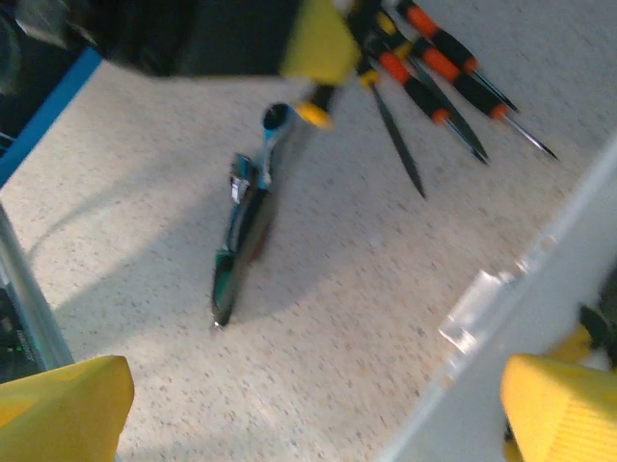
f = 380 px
### Estimate, in the real 3D scene, the distance from the spot at (501, 199) to the spot at (196, 215).
Options: 6.1 in | 10.3 in
10.3 in

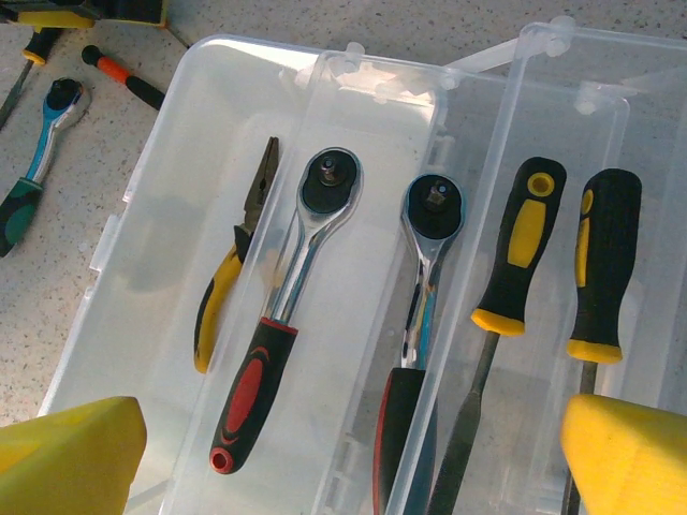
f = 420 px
### Estimate, in the real 3D scene, the distance from the spot at (310, 307) to the spot at (26, 255).
Options: 4.3 in | 9.1 in | 13.4 in | 6.3 in
9.1 in

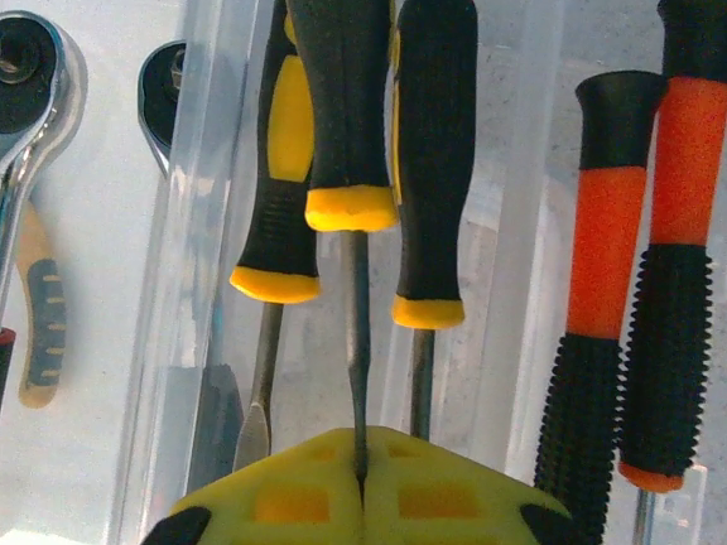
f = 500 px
### Estimate, in the real 3D scene, the distance from the spot at (380, 244) to the spot at (311, 0).
Options: 5.6 in | 1.9 in | 3.2 in | 1.1 in
5.6 in

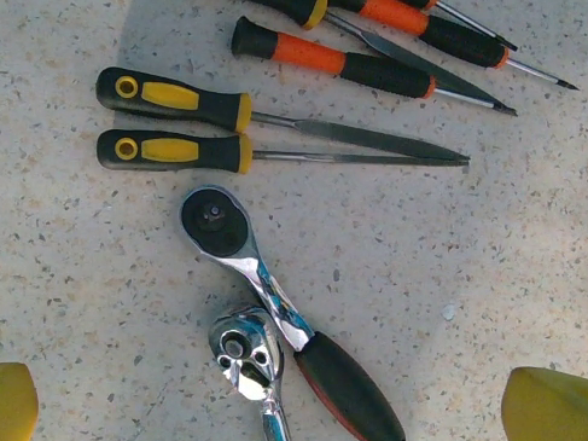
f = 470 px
### Estimate, in the real 3D scene, the distance from the spot at (343, 416) to the spot at (423, 221).
Options: 3.8 in | 6.8 in
3.8 in

